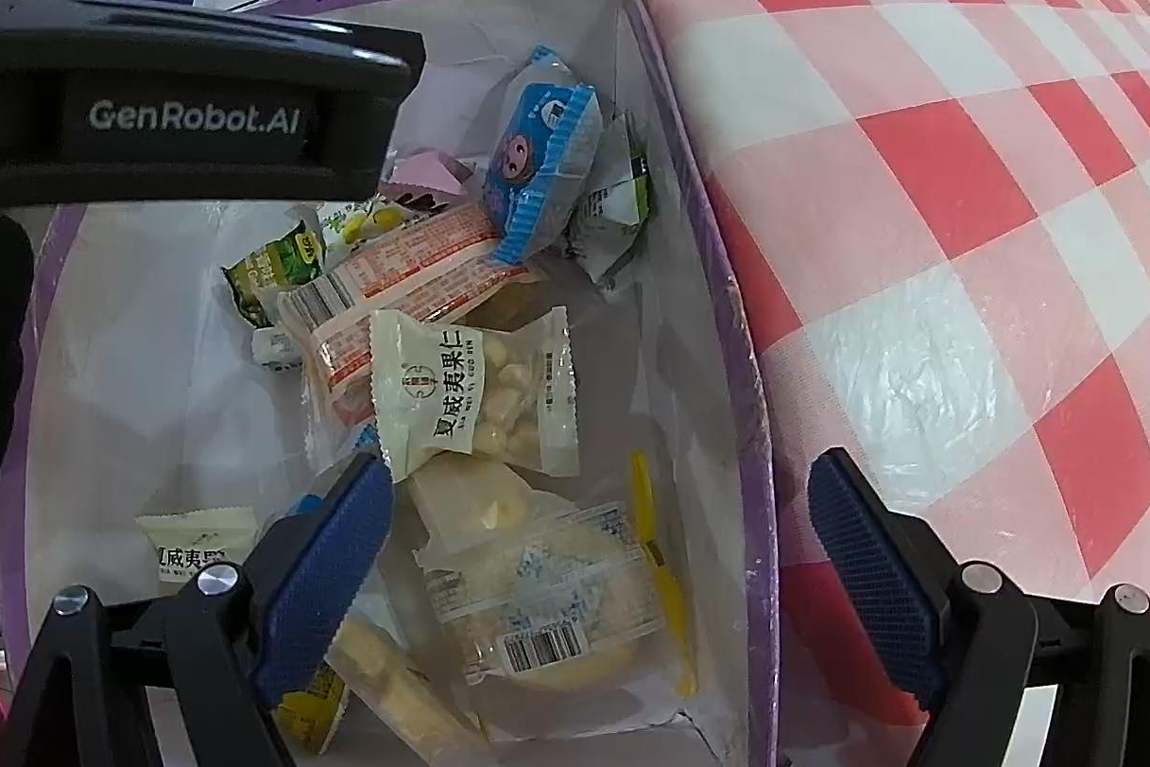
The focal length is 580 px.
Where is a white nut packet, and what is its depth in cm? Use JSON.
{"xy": [467, 391], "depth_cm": 21.6}
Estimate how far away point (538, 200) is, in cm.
22.5
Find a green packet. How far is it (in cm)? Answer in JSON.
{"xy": [288, 262], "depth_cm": 26.9}
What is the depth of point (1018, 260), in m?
0.16
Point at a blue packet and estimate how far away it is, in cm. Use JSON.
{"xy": [540, 164], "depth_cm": 21.9}
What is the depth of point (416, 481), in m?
0.21
